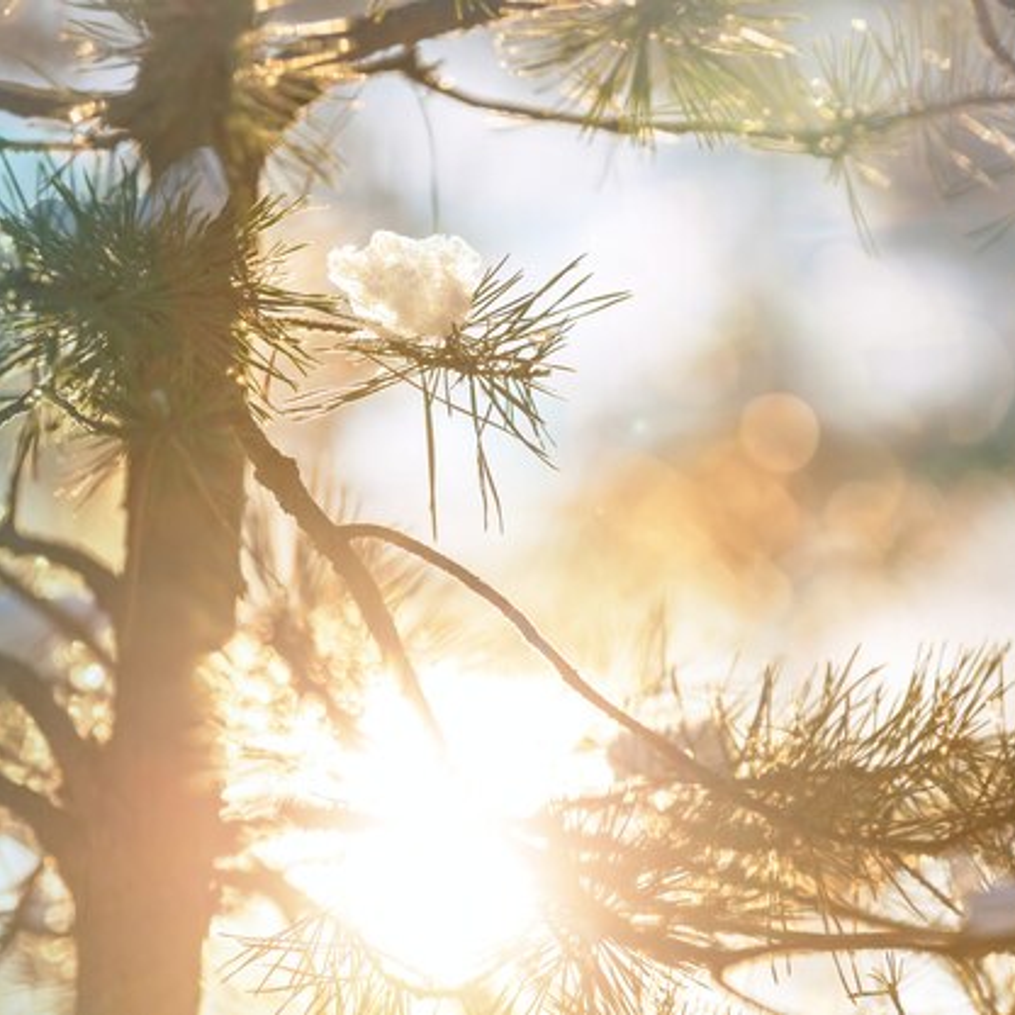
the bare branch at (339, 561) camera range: 128 cm
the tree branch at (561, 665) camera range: 123 cm
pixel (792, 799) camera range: 127 cm
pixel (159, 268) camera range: 112 cm
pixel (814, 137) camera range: 152 cm
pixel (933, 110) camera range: 153 cm
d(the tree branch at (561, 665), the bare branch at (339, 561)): 14 cm
